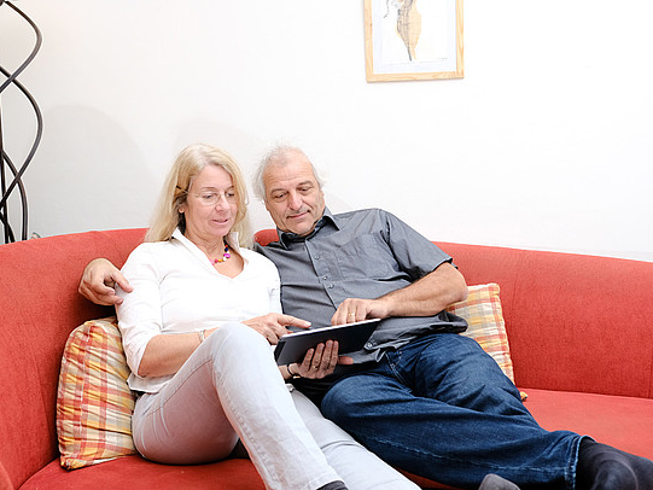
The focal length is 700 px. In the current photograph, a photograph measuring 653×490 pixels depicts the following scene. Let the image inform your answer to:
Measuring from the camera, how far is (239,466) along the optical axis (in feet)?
5.72

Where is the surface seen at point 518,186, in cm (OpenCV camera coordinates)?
(70, -21, 257)

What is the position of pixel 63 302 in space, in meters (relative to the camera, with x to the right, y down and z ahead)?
(-0.75, 0.16, 2.02)

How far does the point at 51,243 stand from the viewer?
2.12 m

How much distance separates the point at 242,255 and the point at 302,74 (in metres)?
0.88

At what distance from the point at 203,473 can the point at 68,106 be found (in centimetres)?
183

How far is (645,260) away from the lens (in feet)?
8.19

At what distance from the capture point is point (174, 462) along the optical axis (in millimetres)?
1763

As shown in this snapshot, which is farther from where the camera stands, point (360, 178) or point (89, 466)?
point (360, 178)

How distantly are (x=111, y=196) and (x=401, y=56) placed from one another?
131 cm

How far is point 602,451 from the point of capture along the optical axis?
146 centimetres

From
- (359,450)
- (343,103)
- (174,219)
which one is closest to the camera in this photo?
(359,450)

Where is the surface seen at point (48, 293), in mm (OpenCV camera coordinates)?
(-778, 137, 1986)

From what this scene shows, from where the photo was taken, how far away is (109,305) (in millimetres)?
2167

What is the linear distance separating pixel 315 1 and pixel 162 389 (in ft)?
5.25

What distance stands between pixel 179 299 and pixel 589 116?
155 centimetres

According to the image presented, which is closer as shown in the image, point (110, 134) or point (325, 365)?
point (325, 365)

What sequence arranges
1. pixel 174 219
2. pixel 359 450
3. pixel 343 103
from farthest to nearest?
pixel 343 103 → pixel 174 219 → pixel 359 450

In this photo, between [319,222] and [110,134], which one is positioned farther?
[110,134]

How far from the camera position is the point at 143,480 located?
5.42 ft

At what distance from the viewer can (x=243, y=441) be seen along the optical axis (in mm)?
1506

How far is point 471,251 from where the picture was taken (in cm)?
243

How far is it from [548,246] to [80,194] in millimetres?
1891
